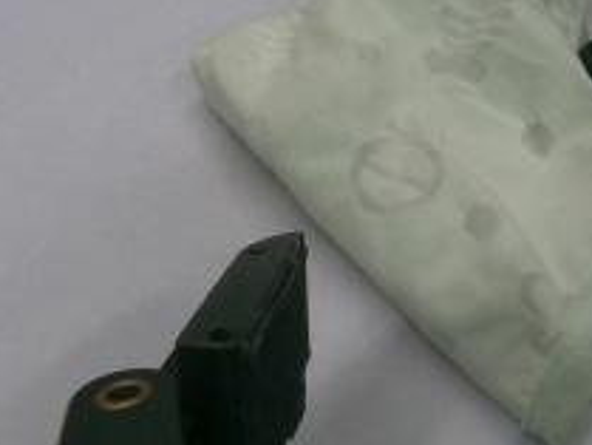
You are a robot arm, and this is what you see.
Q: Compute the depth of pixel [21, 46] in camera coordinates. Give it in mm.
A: Roughly 196 millimetres.
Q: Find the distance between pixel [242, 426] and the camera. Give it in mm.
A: Roughly 72 millimetres.
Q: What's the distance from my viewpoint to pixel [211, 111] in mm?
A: Roughly 180 millimetres.
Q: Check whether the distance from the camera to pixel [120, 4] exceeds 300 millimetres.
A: No.
